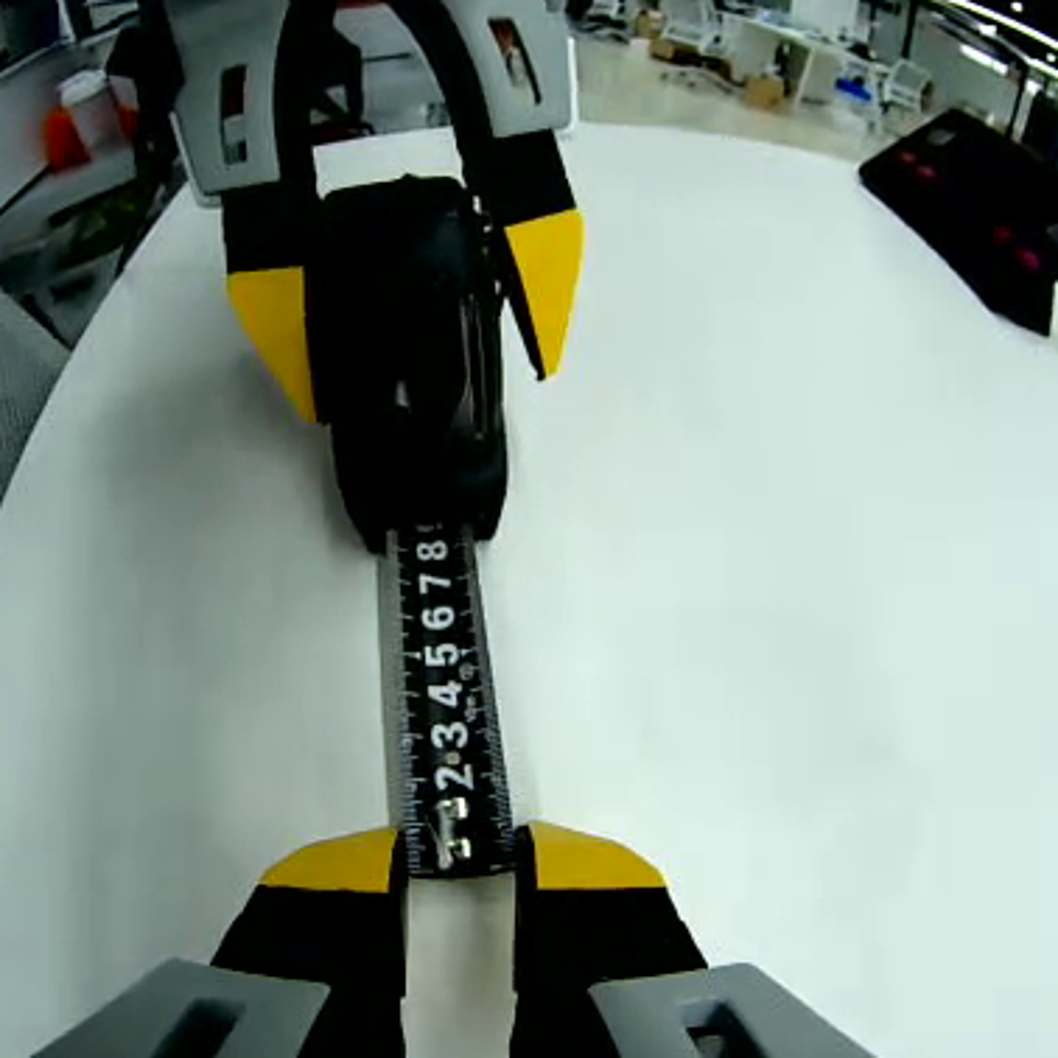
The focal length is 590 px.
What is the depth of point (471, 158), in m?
0.130
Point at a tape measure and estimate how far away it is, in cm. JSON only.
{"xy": [452, 796], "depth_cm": 11.7}
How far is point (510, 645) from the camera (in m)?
0.149
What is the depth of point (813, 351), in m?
0.208
